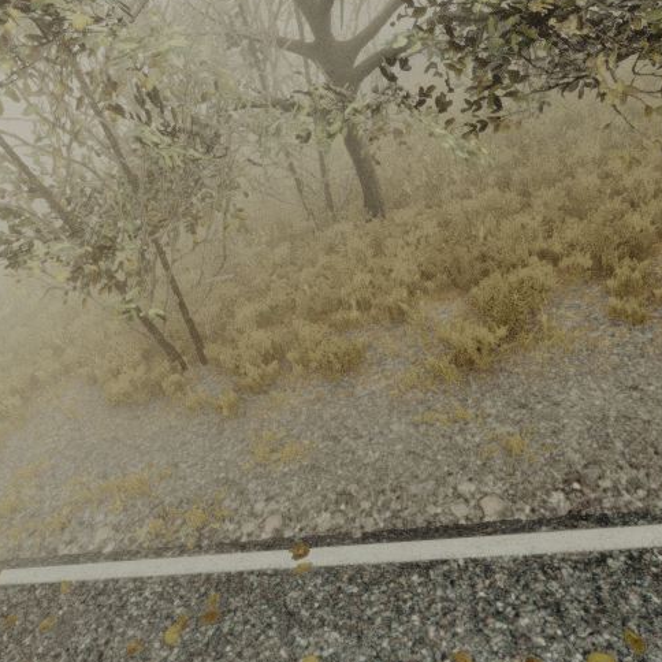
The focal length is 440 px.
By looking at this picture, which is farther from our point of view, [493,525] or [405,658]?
[493,525]

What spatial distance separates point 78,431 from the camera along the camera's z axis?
6.42 meters

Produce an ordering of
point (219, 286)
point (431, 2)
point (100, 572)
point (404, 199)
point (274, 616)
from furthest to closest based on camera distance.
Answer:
point (404, 199), point (219, 286), point (431, 2), point (100, 572), point (274, 616)

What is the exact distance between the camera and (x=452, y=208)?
27.3 ft

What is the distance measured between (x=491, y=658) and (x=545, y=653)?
0.32 m

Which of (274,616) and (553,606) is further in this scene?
(274,616)

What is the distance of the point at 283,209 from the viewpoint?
10761 mm

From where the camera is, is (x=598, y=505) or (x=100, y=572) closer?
(x=598, y=505)

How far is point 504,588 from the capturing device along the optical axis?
10.0ft

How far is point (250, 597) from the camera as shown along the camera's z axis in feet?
11.5

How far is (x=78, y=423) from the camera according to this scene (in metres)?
6.59

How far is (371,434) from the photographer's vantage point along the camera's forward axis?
15.6ft

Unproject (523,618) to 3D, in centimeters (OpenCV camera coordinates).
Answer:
(125, 188, 288)

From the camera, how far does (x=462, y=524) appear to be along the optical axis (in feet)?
11.9

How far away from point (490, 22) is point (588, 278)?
3367 mm

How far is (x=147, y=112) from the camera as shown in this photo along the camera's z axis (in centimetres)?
479

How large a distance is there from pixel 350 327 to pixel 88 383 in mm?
4739

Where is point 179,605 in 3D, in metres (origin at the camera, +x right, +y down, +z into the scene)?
(-1.27, 2.29, 3.63)

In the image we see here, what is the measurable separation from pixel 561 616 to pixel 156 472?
170 inches

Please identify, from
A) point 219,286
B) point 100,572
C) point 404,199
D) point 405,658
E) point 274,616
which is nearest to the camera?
point 405,658

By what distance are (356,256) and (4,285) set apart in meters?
11.4

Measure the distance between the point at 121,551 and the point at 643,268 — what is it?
6584mm

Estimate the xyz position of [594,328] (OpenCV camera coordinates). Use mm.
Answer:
(2987, -26, 5028)
